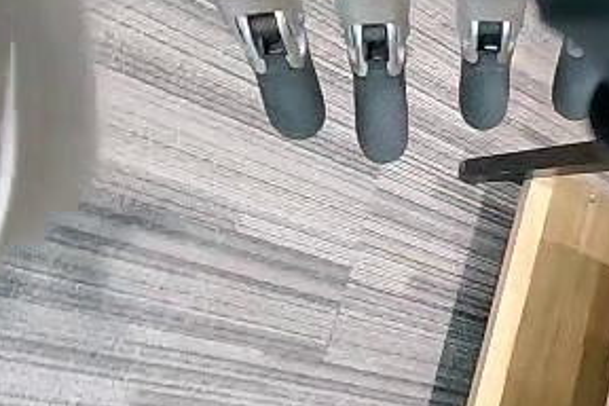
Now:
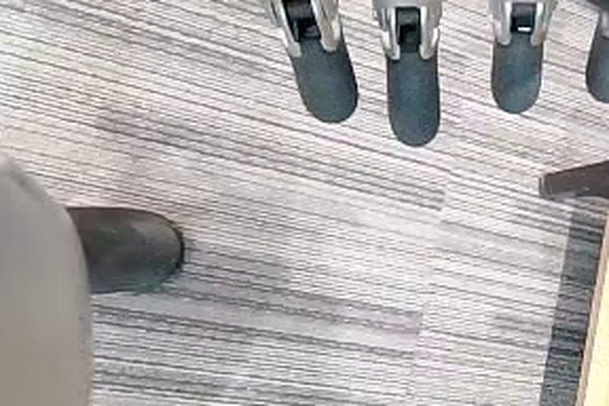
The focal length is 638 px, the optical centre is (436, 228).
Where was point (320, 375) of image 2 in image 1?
[254, 313]
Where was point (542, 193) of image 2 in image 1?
[460, 175]
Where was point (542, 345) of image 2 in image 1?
[448, 307]
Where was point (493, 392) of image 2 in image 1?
[403, 344]
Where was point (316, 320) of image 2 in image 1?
[255, 262]
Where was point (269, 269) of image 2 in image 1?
[218, 210]
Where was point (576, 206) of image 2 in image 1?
[486, 190]
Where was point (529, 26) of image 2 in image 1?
moved
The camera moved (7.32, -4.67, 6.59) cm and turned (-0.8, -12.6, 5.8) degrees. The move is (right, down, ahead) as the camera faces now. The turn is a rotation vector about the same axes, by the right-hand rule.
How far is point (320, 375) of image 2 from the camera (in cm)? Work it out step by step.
Same point in image 1: (254, 313)
Lens distortion: small
Corrected for the turn = (254, 313) rotated by (0.8, 12.6, -5.8) degrees = (408, 311)
Parallax in x = 408 - 320 = 88 px
Pixels from centre = 408 - 436 = -28 px
Depth = (focal length * move right - pixels from centre * move ahead) / parallax = (638 * 7.32 - (-28) * 6.59) / 88 = (4670.16 - (-184.52)) / 88 = 4854.68 / 88 = 55.2 cm
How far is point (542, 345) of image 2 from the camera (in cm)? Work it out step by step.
Same point in image 1: (448, 307)
Lens distortion: small
Corrected for the turn = (448, 307) rotated by (0.8, 12.6, -5.8) degrees = (599, 291)
Parallax in x = 599 - 542 = 57 px
Pixels from centre = 599 - 436 = 163 px
Depth = (focal length * move right - pixels from centre * move ahead) / parallax = (638 * 7.32 - 163 * 6.59) / 57 = (4670.16 - 1074.17) / 57 = 3595.99 / 57 = 63.1 cm
